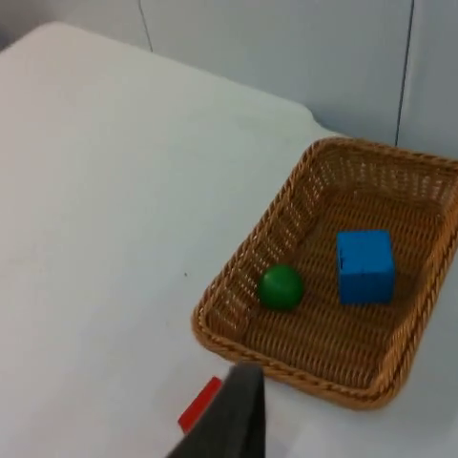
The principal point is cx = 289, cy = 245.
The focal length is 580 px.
<question>Identify the green ball and give its position relative to the camera as x, y, z in cm, using the axes x right, y down, z forward.</question>
<answer>(-0.7, 3.6, 54.0)</answer>
